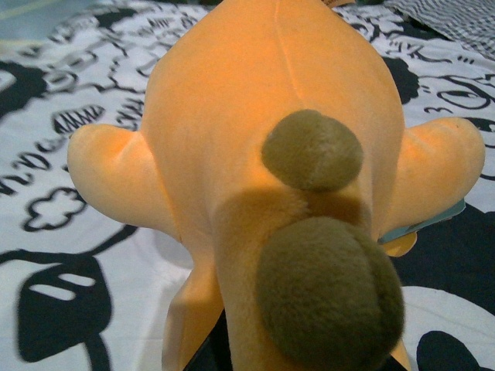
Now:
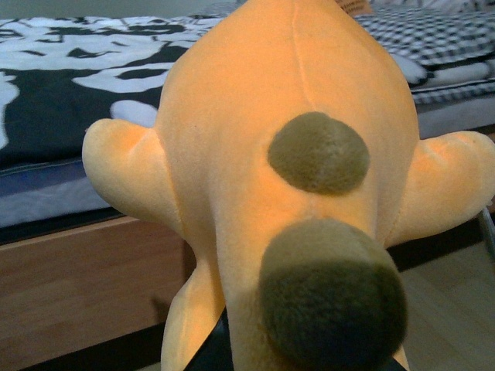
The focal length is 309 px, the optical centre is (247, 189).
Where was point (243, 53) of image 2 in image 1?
moved
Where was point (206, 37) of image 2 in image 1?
moved
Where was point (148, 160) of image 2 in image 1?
moved
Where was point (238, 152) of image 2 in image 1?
moved
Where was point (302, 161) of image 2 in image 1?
moved
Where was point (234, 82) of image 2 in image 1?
moved
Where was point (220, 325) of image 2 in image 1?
on the gripper
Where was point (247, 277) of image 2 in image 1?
moved
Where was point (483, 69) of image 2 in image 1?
out of view
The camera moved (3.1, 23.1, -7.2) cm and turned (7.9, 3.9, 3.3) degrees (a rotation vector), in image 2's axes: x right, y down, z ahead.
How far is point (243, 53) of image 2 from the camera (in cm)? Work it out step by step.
Same point in image 1: it moved, so can't triangulate
Estimated depth ~ 9.6 cm
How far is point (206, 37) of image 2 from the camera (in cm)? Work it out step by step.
Same point in image 1: it moved, so can't triangulate
Estimated depth ~ 11.3 cm
